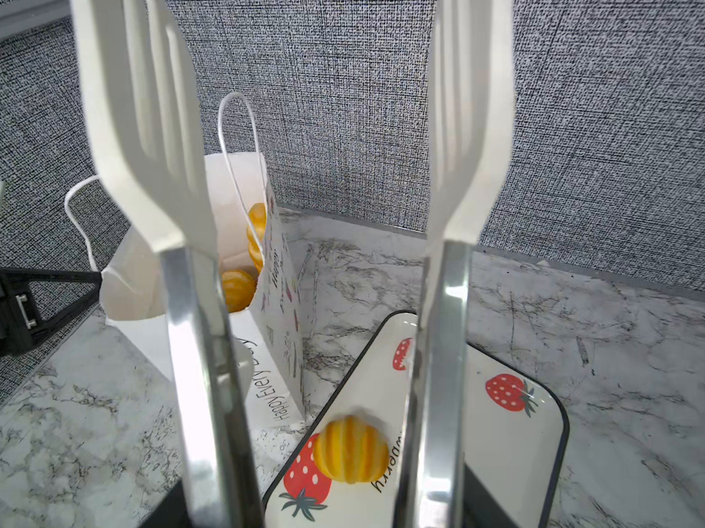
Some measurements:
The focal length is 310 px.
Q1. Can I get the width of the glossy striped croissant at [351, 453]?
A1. about 3.4 in

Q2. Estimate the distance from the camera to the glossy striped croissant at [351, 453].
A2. about 14.3 in

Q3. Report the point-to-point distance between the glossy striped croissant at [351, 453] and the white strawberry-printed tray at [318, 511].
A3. about 3.1 in

